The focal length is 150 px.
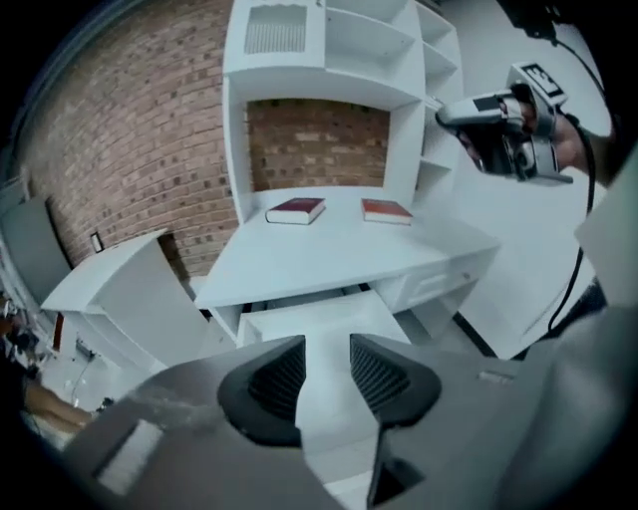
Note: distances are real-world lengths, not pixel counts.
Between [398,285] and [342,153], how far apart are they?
71.7 centimetres

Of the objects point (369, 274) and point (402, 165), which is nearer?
point (369, 274)

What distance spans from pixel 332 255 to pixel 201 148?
0.810 m

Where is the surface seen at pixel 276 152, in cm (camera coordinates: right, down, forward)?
(-21.9, -50.9, 62.5)

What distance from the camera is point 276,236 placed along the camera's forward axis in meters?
0.400

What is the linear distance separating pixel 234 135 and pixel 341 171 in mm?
548

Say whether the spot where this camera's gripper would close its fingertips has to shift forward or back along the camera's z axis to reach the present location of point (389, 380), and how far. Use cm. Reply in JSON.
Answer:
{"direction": "back", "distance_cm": 4.3}

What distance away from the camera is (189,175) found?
1.821 ft

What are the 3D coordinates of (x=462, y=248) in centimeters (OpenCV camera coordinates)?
(42.6, -2.9, 36.0)

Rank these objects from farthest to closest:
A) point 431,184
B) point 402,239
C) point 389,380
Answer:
point 431,184 > point 402,239 > point 389,380

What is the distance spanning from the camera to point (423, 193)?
2.493 feet

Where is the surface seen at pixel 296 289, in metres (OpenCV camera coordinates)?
(-0.043, 0.053, 0.249)

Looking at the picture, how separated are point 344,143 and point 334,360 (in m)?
0.911

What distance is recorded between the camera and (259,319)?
0.332 m

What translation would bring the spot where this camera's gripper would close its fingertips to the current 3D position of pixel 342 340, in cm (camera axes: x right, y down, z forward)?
(4.4, 15.6, 24.3)

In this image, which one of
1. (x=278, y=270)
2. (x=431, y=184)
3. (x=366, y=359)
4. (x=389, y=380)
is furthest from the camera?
(x=431, y=184)

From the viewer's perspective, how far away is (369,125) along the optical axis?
0.628m

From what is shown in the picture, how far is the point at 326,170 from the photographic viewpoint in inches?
28.68

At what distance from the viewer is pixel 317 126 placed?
1.950 ft

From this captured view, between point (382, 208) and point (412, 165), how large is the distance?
26.5cm

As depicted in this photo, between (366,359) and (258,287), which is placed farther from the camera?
(258,287)

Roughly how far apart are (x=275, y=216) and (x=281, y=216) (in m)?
0.022

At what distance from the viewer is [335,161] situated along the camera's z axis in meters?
0.712

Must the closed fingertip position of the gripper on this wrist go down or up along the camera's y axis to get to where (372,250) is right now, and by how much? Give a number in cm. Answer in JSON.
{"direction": "up", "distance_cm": 7.1}

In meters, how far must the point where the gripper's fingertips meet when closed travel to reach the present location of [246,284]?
0.197

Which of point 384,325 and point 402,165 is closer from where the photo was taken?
point 384,325

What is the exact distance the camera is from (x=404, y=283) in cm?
31.4
